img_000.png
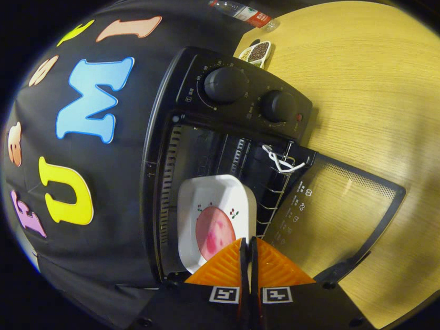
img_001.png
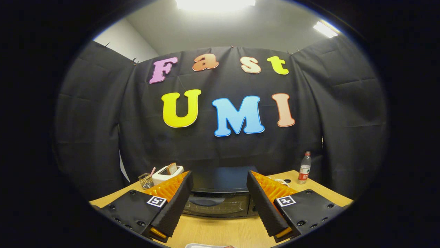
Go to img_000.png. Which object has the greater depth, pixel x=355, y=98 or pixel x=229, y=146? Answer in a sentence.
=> Checking pixel x=355, y=98 against pixel x=229, y=146, the farther from the camera turns out to be pixel x=229, y=146.
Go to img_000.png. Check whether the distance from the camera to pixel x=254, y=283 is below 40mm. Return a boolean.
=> False
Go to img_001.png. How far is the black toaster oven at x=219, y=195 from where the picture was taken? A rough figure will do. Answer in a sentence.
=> Measured from the camera, the black toaster oven at x=219, y=195 is 260mm away.
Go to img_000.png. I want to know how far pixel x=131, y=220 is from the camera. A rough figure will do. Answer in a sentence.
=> The distance between the lens and pixel x=131, y=220 is 627mm.
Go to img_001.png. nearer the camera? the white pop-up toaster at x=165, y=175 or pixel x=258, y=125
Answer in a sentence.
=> Looking at the white pop-up toaster at x=165, y=175 and pixel x=258, y=125, what sits nearer the lens is the white pop-up toaster at x=165, y=175.
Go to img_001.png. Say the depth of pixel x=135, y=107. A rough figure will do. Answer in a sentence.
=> From the lens, pixel x=135, y=107 is about 797mm away.
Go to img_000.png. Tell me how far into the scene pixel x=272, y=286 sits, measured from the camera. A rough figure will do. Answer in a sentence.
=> The camera is separated from pixel x=272, y=286 by 66mm.
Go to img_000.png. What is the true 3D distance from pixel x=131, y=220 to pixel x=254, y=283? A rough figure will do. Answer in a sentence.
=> Pixel x=131, y=220 and pixel x=254, y=283 sit about 713mm from each other.
